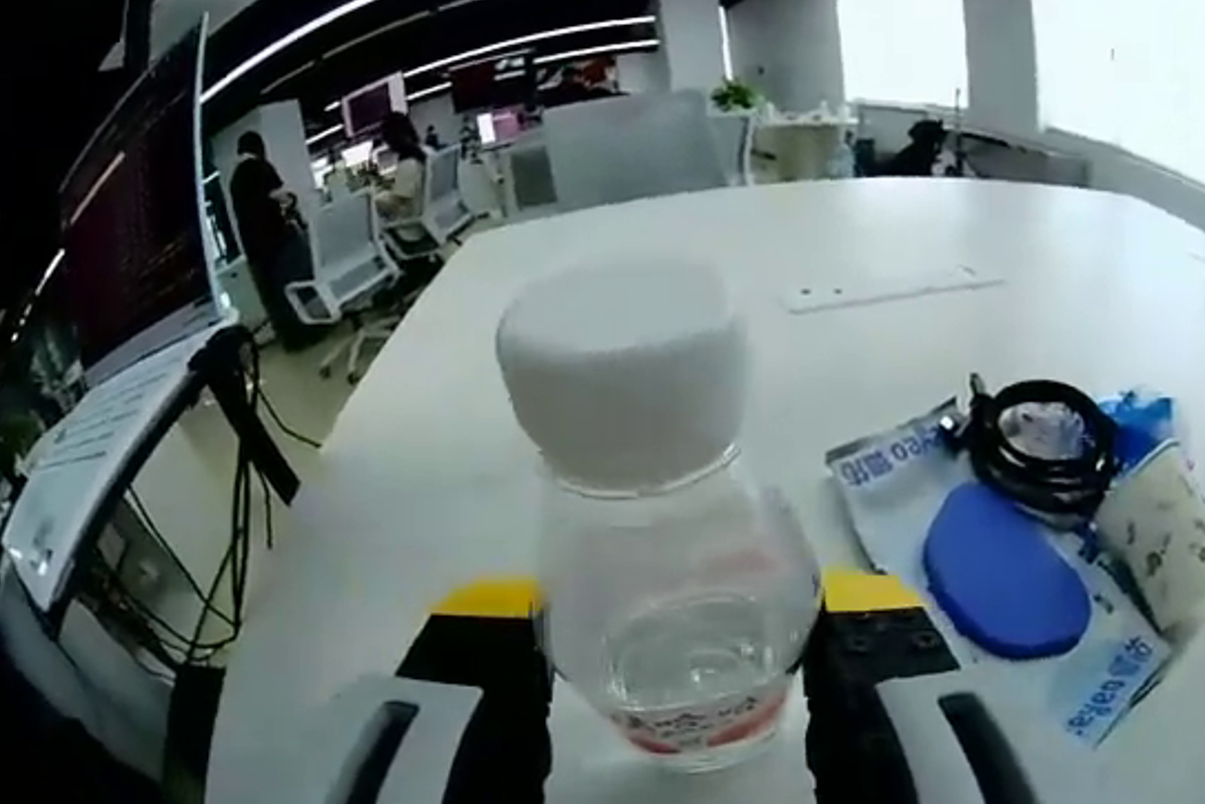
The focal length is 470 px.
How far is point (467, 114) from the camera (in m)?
2.704
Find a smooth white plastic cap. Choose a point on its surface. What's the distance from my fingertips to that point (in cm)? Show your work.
Where the fingertips would meet: at (653, 557), depth: about 12.4 cm
Smooth white plastic cap: at (620, 352), depth: about 5.3 cm
Forward = object depth - fingertip depth = 5.3 - 12.4 = -7.1 cm
Right of the fingertips: about -0.2 cm
Down from the fingertips: about -5.3 cm
Total distance = sqrt(forward^2 + right^2 + down^2) = sqrt((-7.1)^2 + (-0.2)^2 + (-5.3)^2) = 8.9 cm
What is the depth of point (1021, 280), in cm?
43.9
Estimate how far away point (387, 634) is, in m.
0.188
